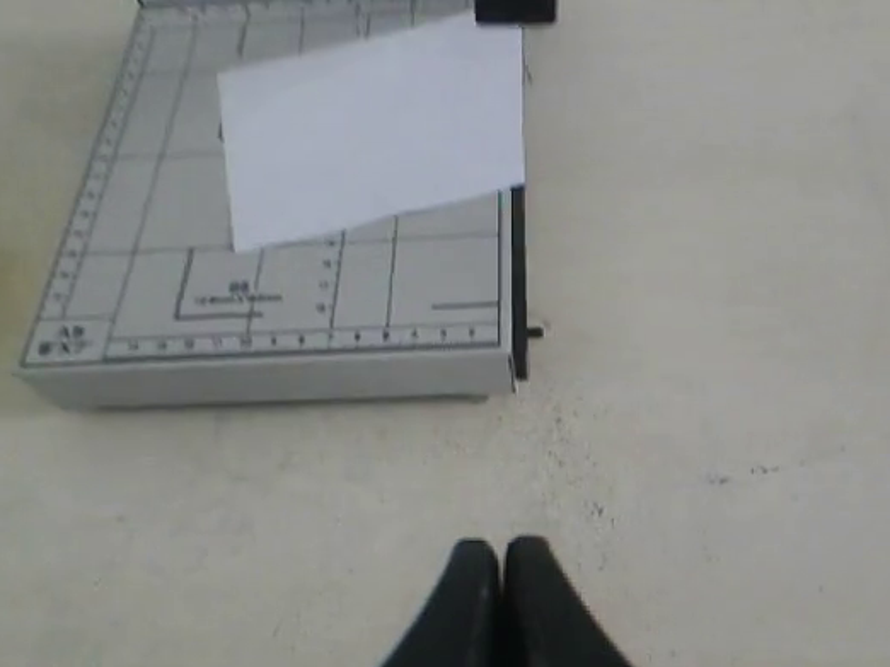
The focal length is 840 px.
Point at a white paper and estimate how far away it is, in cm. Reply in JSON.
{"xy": [355, 135], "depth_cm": 34.5}
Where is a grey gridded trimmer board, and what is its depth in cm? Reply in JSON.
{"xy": [392, 307], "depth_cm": 29.8}
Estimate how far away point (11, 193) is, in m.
0.398
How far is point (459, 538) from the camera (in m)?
0.297
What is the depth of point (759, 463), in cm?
29.6
